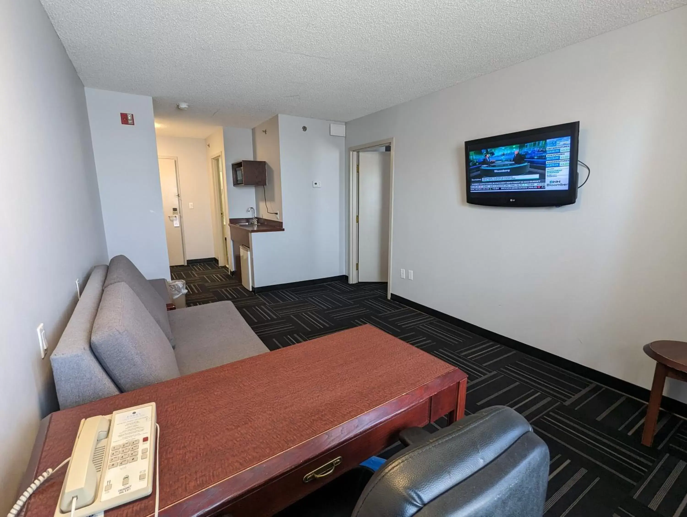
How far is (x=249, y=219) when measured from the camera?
5.50 meters

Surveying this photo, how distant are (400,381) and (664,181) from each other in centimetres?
216

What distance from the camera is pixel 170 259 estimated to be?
246 inches

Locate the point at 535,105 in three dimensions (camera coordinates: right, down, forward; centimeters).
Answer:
(150, -120, 250)

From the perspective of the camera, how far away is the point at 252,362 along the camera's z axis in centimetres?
120

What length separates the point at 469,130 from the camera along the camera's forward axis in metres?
2.97

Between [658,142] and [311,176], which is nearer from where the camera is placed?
[658,142]

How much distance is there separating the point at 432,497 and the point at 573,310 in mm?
2542

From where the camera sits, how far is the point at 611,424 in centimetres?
195

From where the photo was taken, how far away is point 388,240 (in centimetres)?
462

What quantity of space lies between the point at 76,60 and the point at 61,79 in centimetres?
58

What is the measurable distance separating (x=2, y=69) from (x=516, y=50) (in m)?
2.89

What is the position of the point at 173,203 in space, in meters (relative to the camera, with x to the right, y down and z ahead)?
(-3.19, -1.03, 6.01)

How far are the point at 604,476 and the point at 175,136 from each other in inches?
269

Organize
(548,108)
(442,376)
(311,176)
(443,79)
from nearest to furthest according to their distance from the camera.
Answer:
(442,376)
(548,108)
(443,79)
(311,176)

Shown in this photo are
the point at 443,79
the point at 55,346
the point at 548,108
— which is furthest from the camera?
the point at 443,79

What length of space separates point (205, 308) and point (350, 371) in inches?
71.5

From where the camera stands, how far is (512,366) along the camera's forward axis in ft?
8.51

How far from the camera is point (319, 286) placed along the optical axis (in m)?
4.88

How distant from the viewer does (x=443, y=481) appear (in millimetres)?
496

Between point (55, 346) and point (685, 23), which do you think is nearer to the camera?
point (55, 346)

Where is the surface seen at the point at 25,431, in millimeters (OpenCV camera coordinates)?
(-946, 512, 950)
